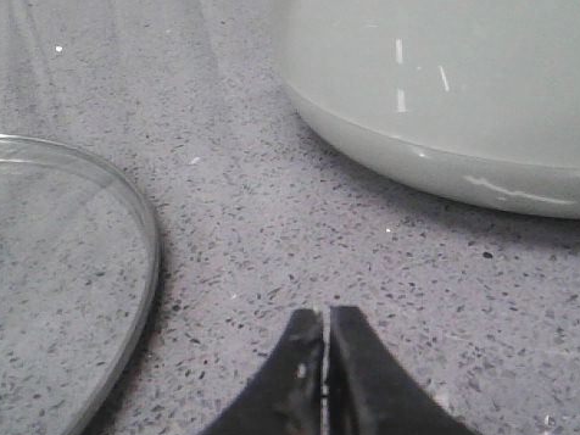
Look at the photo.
i need the depth for the spot at pixel x=118, y=267
(A) 0.11m (B) 0.05m (C) 0.23m
C
Which is nearer in depth, the spot at pixel x=413, y=37 or the spot at pixel x=66, y=274?
(A) the spot at pixel x=413, y=37 (B) the spot at pixel x=66, y=274
A
Tell me: the spot at pixel x=312, y=134 or the spot at pixel x=263, y=308, which is nearer the camera?
(A) the spot at pixel x=312, y=134 (B) the spot at pixel x=263, y=308
B
depth of the spot at pixel x=423, y=327
(A) 0.19m (B) 0.13m
A
Depth reading at the spot at pixel x=380, y=117?
(A) 0.12m (B) 0.21m (C) 0.63m (D) 0.36m
B
